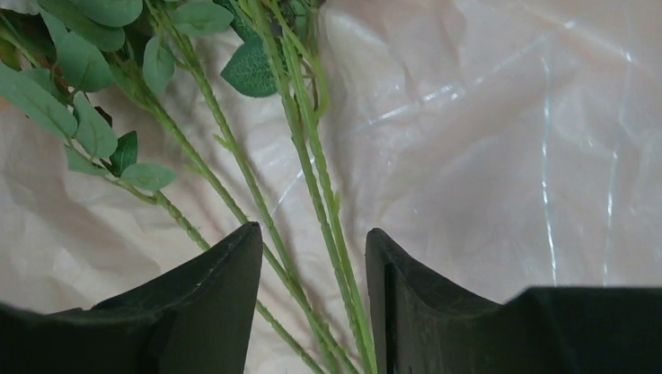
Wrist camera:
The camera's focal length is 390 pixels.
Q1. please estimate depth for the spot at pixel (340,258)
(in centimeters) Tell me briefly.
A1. Its depth is about 21.8 centimetres.

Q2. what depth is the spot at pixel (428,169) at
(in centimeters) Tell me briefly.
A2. Roughly 20.7 centimetres.

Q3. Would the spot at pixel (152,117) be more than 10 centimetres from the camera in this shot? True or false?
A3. True.

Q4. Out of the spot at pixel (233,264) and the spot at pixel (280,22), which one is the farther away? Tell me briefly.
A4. The spot at pixel (280,22) is more distant.

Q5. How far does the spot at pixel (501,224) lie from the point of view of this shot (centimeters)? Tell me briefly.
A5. 19.9 centimetres, roughly.

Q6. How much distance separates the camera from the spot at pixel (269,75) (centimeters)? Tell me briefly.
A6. Its depth is about 21.7 centimetres.

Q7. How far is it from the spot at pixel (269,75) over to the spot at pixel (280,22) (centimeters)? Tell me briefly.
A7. About 3.4 centimetres apart.

